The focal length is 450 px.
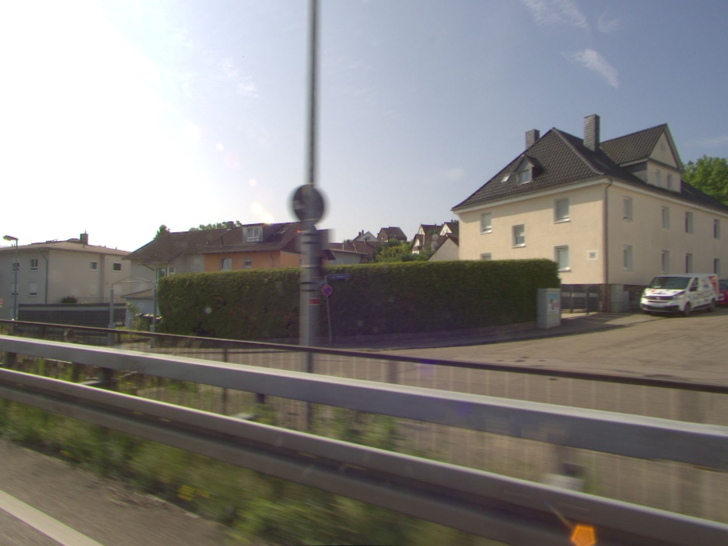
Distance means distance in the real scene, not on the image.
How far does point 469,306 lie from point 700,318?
38.1 feet

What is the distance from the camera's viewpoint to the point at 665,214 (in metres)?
29.4

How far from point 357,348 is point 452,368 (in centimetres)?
648

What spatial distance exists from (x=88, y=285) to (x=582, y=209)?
51.5m

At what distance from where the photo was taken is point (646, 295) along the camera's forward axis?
2315 cm

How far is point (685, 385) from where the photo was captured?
877cm

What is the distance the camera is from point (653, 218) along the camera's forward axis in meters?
28.0

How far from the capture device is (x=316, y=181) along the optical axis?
4554 mm

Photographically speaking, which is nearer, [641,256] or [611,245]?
[611,245]

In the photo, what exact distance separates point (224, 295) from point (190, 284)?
87.0 inches

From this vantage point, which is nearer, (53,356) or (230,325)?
(53,356)

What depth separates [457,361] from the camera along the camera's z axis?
42.0 ft

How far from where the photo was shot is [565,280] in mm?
26255

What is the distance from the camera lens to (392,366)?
12.6m

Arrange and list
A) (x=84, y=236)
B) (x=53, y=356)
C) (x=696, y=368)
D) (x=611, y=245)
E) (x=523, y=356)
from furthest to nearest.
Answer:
1. (x=84, y=236)
2. (x=611, y=245)
3. (x=523, y=356)
4. (x=696, y=368)
5. (x=53, y=356)

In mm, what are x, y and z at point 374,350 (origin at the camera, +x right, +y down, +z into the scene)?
(372, 2849, 17128)

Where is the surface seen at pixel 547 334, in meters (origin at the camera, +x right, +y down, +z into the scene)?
(7.44, 2.43, 18.50)

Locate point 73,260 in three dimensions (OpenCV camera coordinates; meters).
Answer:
(-33.05, -1.32, 49.49)

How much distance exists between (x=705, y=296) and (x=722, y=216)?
15038mm

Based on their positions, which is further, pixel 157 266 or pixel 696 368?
pixel 157 266

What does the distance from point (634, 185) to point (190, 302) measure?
24623mm

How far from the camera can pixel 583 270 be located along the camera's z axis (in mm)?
25441

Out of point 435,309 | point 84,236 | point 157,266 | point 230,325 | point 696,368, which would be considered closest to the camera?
point 696,368
